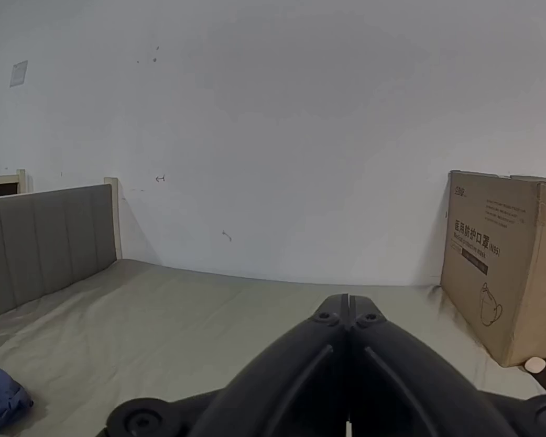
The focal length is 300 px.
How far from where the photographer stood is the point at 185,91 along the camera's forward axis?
121.1 centimetres

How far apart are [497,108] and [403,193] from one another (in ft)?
1.833

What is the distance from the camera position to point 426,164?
105.1 cm

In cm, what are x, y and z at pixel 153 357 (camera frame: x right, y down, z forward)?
(-31.9, 35.6, 69.8)

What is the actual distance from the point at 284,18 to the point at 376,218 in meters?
0.924

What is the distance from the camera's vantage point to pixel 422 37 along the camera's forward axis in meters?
0.944

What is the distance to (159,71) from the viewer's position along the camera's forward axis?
122.2 cm

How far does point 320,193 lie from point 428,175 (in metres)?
0.445

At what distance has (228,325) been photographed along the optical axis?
34.91 inches

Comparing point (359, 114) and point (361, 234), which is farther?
point (361, 234)

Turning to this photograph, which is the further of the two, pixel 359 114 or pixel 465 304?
pixel 359 114

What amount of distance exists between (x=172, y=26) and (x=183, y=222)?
90.1 centimetres

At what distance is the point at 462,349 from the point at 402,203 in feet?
2.029

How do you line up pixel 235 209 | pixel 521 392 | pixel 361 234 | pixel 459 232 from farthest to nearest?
pixel 235 209
pixel 361 234
pixel 459 232
pixel 521 392

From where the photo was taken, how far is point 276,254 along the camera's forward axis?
125.1 cm

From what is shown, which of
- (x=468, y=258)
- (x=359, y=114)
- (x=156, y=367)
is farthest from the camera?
(x=359, y=114)

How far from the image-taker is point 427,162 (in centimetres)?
104.8

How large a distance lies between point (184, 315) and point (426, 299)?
85.0 centimetres

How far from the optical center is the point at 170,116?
4.089ft

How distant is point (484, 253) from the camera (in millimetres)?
732

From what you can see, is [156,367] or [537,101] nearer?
[156,367]

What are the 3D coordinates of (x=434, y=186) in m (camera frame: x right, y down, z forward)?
(0.640, -0.118, 1.060)

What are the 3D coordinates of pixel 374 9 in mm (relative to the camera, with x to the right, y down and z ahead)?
(382, -857, 965)
